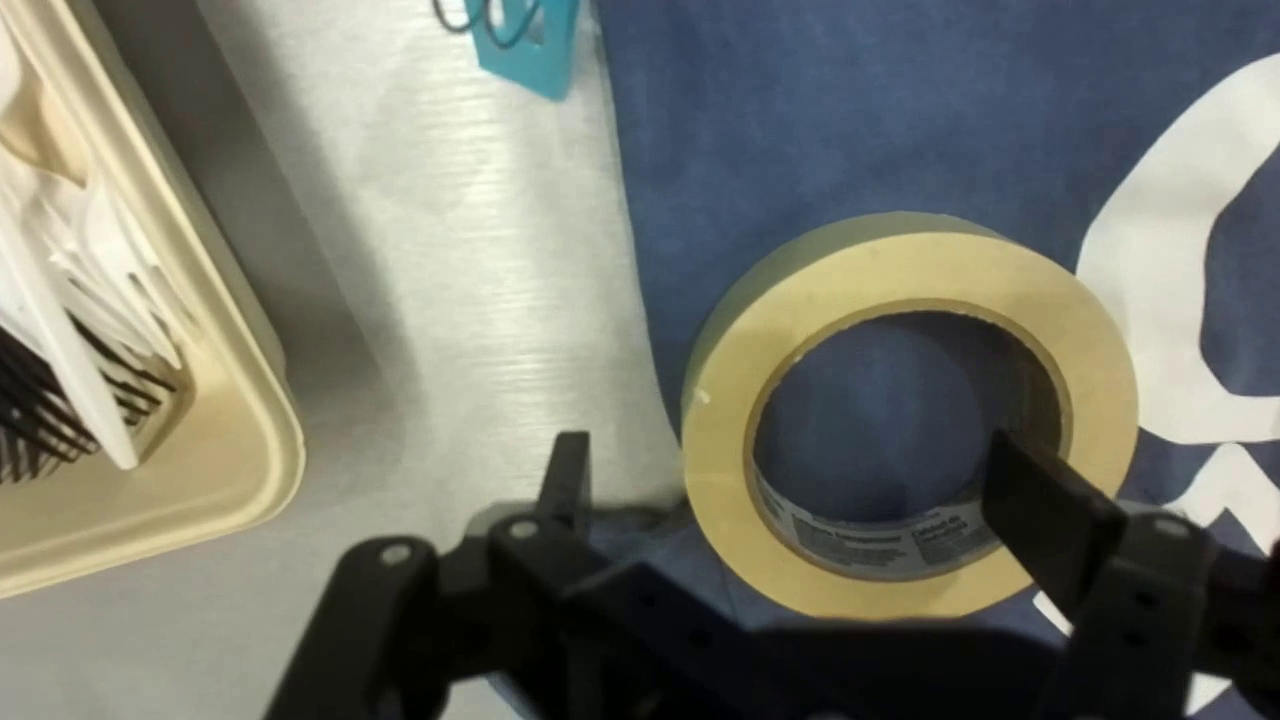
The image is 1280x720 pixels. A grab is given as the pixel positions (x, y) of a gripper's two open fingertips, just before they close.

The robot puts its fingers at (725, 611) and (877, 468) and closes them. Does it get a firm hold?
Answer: Yes

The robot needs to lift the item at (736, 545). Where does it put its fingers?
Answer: [[973, 375], [1136, 299]]

